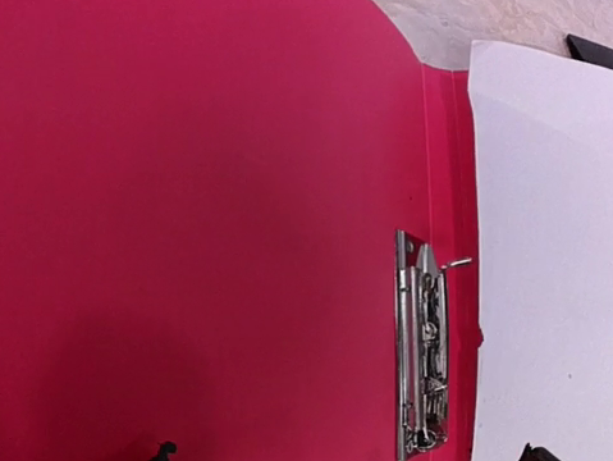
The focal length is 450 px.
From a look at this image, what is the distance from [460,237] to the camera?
0.218 metres

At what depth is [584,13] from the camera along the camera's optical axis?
318 millimetres

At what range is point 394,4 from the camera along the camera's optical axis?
0.830ft

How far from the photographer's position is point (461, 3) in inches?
10.63

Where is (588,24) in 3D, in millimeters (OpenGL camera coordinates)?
(242, 185, -315)

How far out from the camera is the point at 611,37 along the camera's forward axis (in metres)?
0.322

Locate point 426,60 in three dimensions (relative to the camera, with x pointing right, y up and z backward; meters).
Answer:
(0.069, 0.101, -0.247)

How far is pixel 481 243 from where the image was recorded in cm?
21.8

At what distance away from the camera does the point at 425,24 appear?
0.835ft

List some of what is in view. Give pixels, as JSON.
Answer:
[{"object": "folder", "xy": [164, 204]}]

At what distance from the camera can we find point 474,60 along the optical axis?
0.813 ft
